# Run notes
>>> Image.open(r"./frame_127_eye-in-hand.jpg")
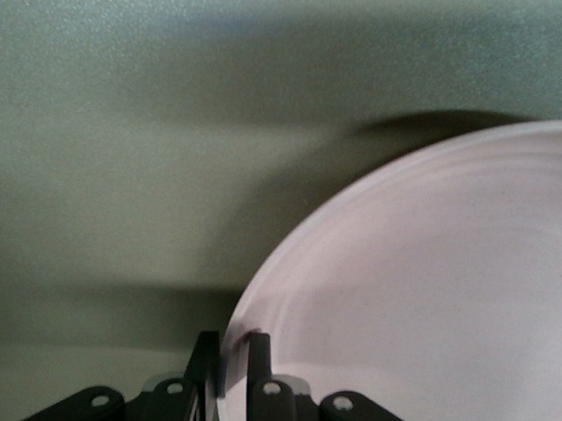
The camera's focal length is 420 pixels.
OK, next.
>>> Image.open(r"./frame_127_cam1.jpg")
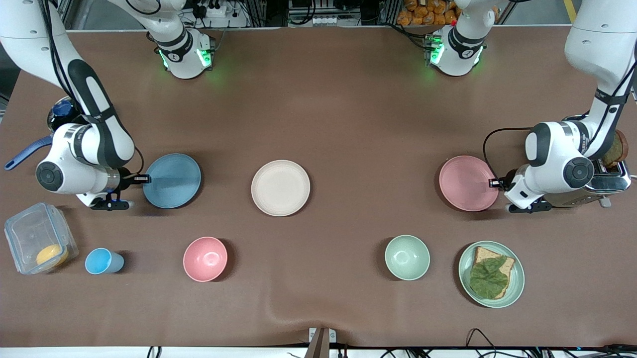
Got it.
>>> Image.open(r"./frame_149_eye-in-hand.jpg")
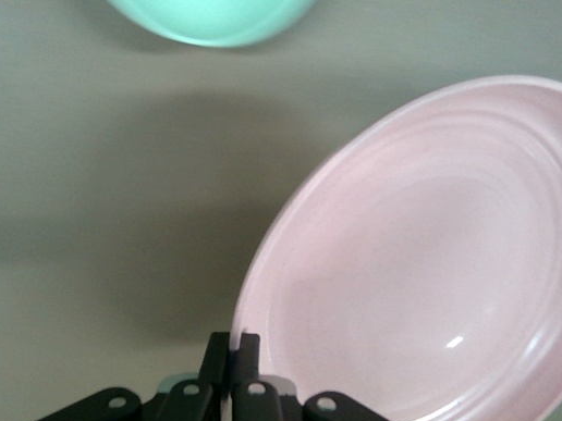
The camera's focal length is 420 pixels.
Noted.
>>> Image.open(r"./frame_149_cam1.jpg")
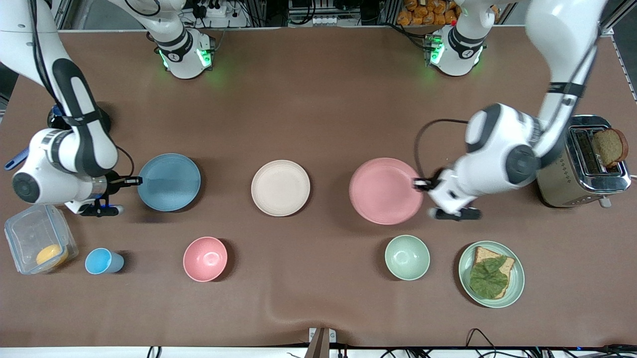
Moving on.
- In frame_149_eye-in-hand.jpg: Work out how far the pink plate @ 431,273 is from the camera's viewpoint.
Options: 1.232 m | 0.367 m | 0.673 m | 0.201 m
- 0.201 m
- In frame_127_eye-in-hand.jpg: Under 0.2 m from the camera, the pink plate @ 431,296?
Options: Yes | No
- Yes
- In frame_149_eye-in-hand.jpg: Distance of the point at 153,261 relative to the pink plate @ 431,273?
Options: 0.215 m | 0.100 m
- 0.215 m
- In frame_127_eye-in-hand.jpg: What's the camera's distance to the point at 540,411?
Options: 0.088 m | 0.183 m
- 0.183 m
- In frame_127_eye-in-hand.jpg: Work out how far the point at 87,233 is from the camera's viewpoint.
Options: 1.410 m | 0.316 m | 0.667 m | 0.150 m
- 0.150 m
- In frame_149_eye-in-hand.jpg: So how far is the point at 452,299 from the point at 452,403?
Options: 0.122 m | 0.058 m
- 0.058 m
